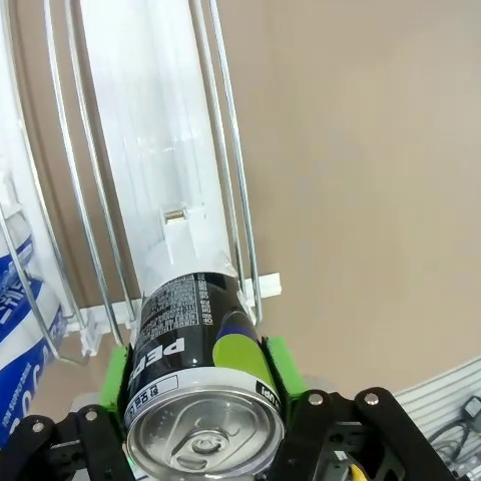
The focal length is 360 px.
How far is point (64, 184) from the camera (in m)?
0.220
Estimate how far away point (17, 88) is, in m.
0.192
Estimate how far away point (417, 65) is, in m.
0.206
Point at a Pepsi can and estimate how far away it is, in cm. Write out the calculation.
Pixel: (193, 320)
Opposite edges: (127, 376), (279, 376)
Span in pixels = 279 − 127 = 152 px
Actual span ≈ 5.4 cm
Distance from the camera = focal length × actual span / span in pixels = 360 × 5.4 / 152 = 12.8 cm
